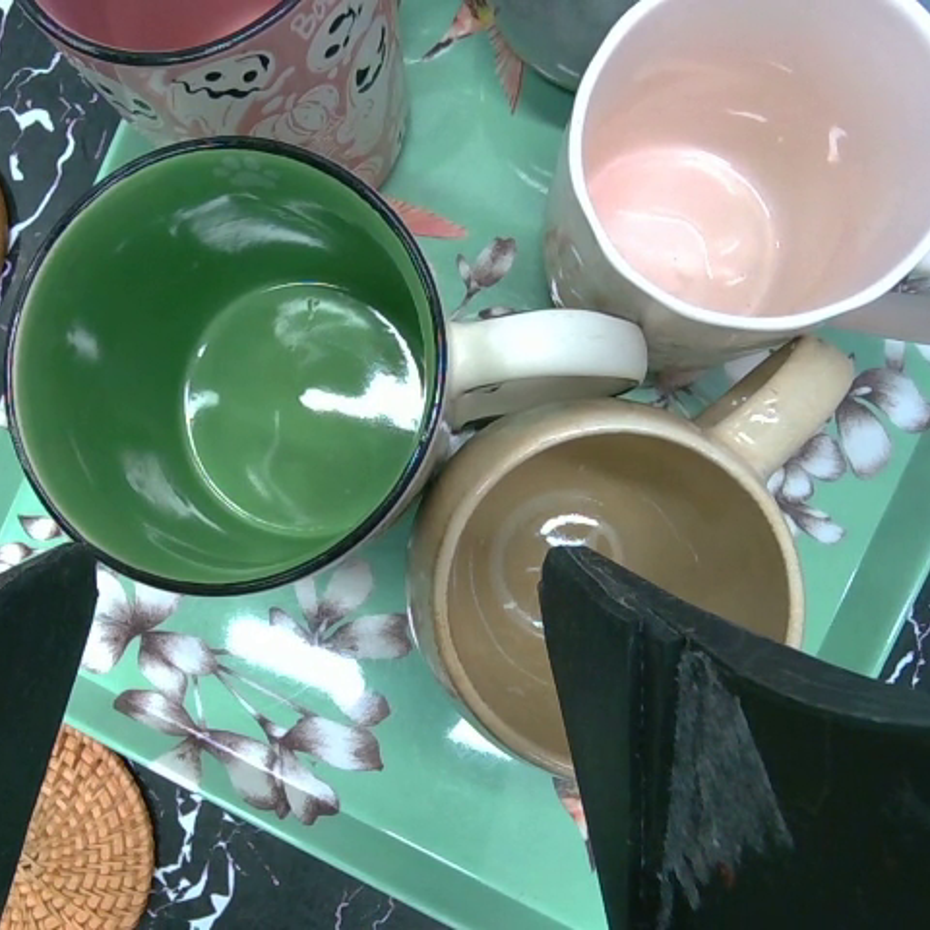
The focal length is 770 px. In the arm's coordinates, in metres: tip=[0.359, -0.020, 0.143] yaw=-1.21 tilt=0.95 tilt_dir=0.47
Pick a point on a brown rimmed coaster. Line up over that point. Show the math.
Brown rimmed coaster: pixel (88, 857)
Going straight down, the gripper lands at: (329, 554)
Offset right in the image ≈ -0.112 m
Offset up in the image ≈ -0.120 m
Image right, in the arm's axes = (cos(yaw), sin(yaw)) = (cos(-1.21), sin(-1.21)) = (0.353, -0.936)
Image up, in the arm's axes = (-sin(yaw), cos(yaw)) = (0.936, 0.353)
Move = offset right * image right + offset up * image up = -0.112 * (0.353, -0.936) + (-0.120) * (0.936, 0.353) = (-0.152, 0.062) m
Target = tip + move = (0.359, -0.020) + (-0.152, 0.062) = (0.207, 0.042) m
Distance to move = sqrt((-0.152)^2 + 0.062^2) = 0.164 m
Already lined up (within 0.02 m)? 0.164 >= 0.02, so no
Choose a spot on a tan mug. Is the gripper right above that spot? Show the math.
Tan mug: pixel (655, 489)
Going straight down, the gripper lands at: (329, 554)
Offset right in the image ≈ 0.083 m
Offset up in the image ≈ 0.016 m
Image right, in the arm's axes = (cos(yaw), sin(yaw)) = (cos(-1.21), sin(-1.21)) = (0.353, -0.936)
Image up, in the arm's axes = (-sin(yaw), cos(yaw)) = (0.936, 0.353)
Move = offset right * image right + offset up * image up = 0.083 * (0.353, -0.936) + 0.016 * (0.936, 0.353) = (0.044, -0.072) m
Target = tip + move = (0.359, -0.020) + (0.044, -0.072) = (0.403, -0.092) m
Distance to move = sqrt(0.044^2 + (-0.072)^2) = 0.084 m
Lined up (within 0.02 m)? 0.084 >= 0.02, so no
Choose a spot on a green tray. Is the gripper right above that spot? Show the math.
Green tray: pixel (289, 702)
Going straight down, the gripper lands at: (329, 554)
Offset right in the image ≈ -0.033 m
Offset up in the image ≈ -0.059 m
Image right, in the arm's axes = (cos(yaw), sin(yaw)) = (cos(-1.21), sin(-1.21)) = (0.353, -0.936)
Image up, in the arm's axes = (-sin(yaw), cos(yaw)) = (0.936, 0.353)
Move = offset right * image right + offset up * image up = -0.033 * (0.353, -0.936) + (-0.059) * (0.936, 0.353) = (-0.067, 0.010) m
Target = tip + move = (0.359, -0.020) + (-0.067, 0.010) = (0.292, -0.010) m
Distance to move = sqrt((-0.067)^2 + 0.010^2) = 0.068 m
Lined up (within 0.02 m)? 0.068 >= 0.02, so no
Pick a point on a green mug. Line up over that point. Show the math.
Green mug: pixel (243, 378)
Going straight down, the gripper lands at: (329, 554)
Offset right in the image ≈ -0.047 m
Offset up in the image ≈ 0.056 m
Image right, in the arm's axes = (cos(yaw), sin(yaw)) = (cos(-1.21), sin(-1.21)) = (0.353, -0.936)
Image up, in the arm's axes = (-sin(yaw), cos(yaw)) = (0.936, 0.353)
Move = offset right * image right + offset up * image up = -0.047 * (0.353, -0.936) + 0.056 * (0.936, 0.353) = (0.036, 0.064) m
Target = tip + move = (0.359, -0.020) + (0.036, 0.064) = (0.395, 0.044) m
Distance to move = sqrt(0.036^2 + 0.064^2) = 0.073 m
Already lined up (within 0.02 m)? 0.073 >= 0.02, so no
